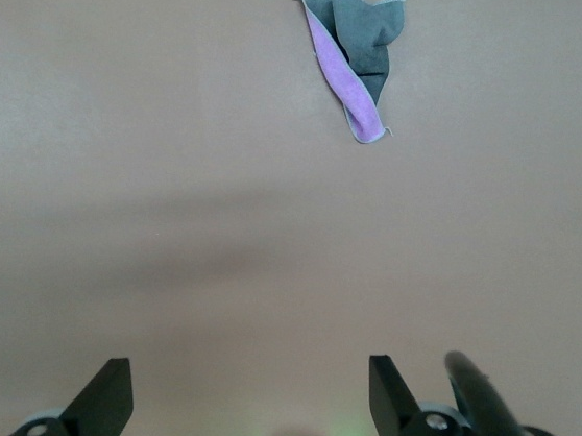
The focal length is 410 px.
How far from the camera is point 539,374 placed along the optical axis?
2.242 feet

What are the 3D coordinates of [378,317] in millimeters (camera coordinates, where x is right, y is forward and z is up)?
(142, 665, -163)

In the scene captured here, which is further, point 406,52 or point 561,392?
point 561,392

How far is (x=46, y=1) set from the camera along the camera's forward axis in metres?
0.565

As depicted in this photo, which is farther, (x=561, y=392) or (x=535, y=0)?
(x=561, y=392)

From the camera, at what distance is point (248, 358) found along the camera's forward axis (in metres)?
0.681

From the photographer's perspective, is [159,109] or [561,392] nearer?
[159,109]

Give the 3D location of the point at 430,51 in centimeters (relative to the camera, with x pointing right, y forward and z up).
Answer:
(19.9, 57.9, 23.8)

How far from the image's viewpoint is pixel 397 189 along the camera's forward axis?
620mm

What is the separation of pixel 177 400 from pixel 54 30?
0.625 metres

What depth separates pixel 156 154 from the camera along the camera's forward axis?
610mm

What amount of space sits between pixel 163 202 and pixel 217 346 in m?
0.257

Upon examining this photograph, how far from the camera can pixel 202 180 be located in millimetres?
618

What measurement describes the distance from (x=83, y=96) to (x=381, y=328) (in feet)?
1.938

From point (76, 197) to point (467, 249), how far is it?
621 millimetres

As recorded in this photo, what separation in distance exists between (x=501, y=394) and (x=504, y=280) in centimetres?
20.6

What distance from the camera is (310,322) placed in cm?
66.7

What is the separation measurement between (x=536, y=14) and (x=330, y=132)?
0.328 metres

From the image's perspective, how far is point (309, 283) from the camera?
0.652 metres

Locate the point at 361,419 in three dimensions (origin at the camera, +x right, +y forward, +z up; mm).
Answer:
(122, 706, -351)

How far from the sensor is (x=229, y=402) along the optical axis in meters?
0.699
